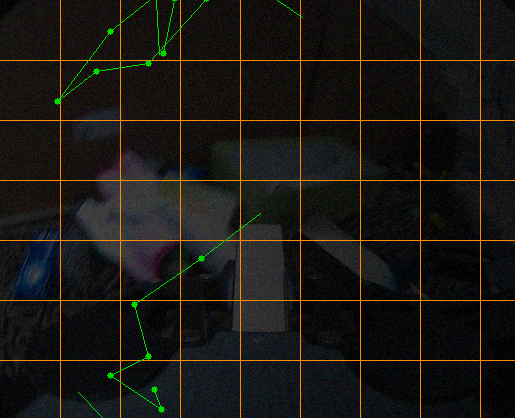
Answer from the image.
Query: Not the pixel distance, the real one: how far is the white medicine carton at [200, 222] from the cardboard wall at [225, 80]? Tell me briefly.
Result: Around 25.3 centimetres.
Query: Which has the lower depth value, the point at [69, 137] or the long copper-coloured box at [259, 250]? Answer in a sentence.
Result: It looks like the long copper-coloured box at [259, 250] is nearer.
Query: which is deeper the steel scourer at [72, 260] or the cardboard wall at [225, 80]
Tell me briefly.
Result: It would be the cardboard wall.
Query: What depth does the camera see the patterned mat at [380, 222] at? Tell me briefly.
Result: 44.0 centimetres from the camera.
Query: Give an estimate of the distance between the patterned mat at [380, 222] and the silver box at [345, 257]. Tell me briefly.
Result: ~33.5 centimetres
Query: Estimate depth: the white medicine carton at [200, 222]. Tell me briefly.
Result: Depth: 29.0 centimetres.
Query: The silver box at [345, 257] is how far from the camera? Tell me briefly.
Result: Somewhere near 16.1 centimetres.
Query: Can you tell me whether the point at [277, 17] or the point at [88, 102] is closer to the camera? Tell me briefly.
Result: The point at [88, 102], it seems.
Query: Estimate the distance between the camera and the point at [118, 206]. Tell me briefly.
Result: Maybe 29.5 centimetres.
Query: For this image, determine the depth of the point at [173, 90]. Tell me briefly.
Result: Its depth is about 34.2 centimetres.
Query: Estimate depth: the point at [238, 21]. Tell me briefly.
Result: The camera is 31.1 centimetres from the point at [238, 21].
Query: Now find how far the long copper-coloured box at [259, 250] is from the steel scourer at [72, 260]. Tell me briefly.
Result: Roughly 23.8 centimetres in a straight line.
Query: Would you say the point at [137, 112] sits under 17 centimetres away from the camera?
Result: Nope
